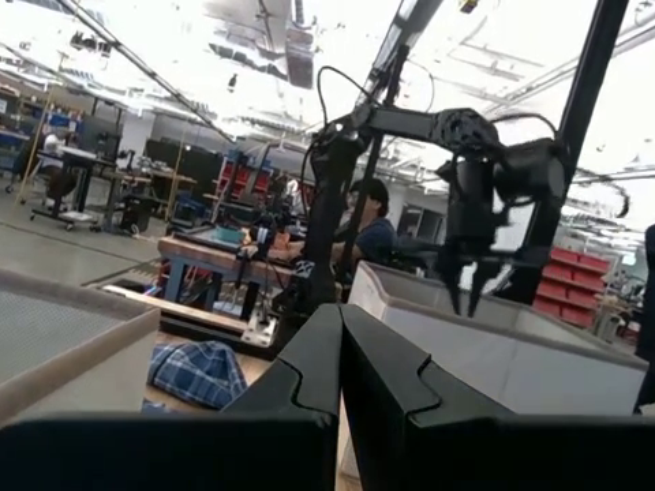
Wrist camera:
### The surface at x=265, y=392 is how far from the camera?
Somewhere near 63 millimeters.

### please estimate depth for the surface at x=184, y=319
Its depth is about 833 millimeters.

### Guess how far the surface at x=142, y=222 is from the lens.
Close to 5196 millimeters.

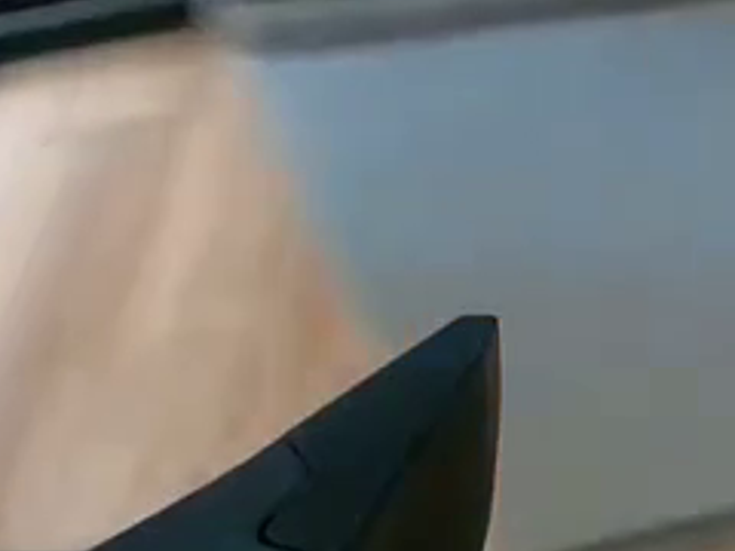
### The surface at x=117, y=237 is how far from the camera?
Somewhere near 518 millimeters.

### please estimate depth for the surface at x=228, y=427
Its depth is about 407 millimeters.

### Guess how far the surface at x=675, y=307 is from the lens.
Close to 207 millimeters.

